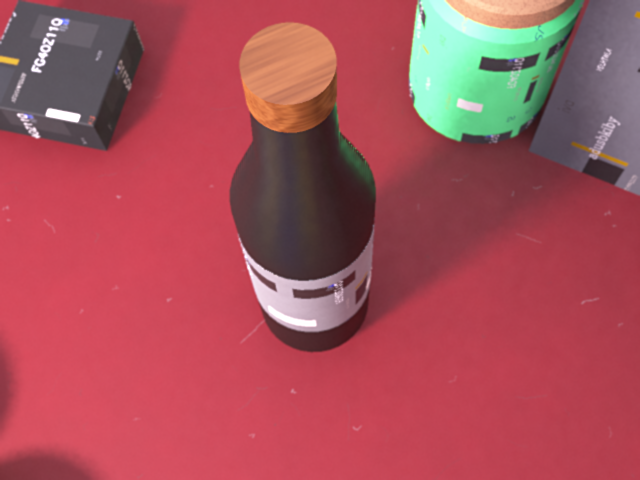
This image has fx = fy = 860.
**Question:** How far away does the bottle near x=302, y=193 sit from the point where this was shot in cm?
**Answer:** ~31.2 centimeters

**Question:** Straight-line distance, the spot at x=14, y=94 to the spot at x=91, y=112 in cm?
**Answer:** ~4.8 centimeters

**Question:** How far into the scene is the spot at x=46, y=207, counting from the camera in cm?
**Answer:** ~50.6 centimeters

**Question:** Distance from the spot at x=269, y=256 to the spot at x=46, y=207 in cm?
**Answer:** ~21.6 centimeters

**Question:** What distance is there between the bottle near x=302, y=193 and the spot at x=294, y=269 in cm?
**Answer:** ~4.7 centimeters

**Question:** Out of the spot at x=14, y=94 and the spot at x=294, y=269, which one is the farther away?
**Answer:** the spot at x=14, y=94

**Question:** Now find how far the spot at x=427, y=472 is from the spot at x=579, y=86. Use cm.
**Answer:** ~21.1 centimeters

